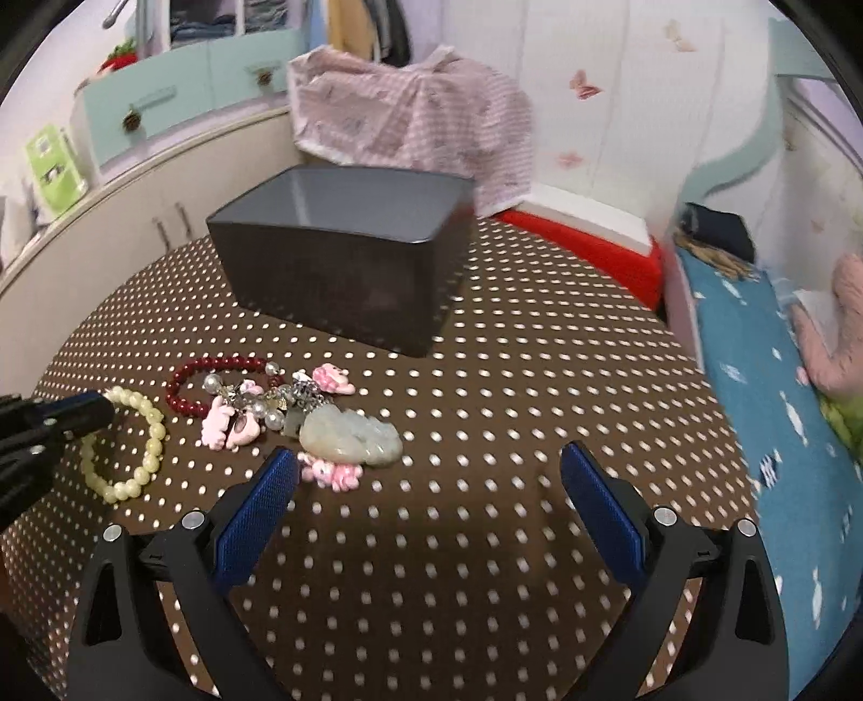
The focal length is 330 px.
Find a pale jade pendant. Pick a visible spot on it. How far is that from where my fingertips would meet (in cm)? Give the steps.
Where the fingertips would meet: pixel (428, 451), depth: about 12.9 cm
Pale jade pendant: pixel (351, 437), depth: about 13.3 cm
Ahead = object depth - fingertip depth = 13.3 - 12.9 = 0.4 cm
Right of the fingertips: about -3.2 cm
Down from the fingertips: about -0.4 cm
Straight-line distance = sqrt(ahead^2 + right^2 + down^2) = sqrt(0.4^2 + (-3.2)^2 + (-0.4)^2) = 3.2 cm
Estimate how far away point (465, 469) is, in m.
0.137
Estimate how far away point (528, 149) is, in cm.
105.5
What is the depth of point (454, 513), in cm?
12.4
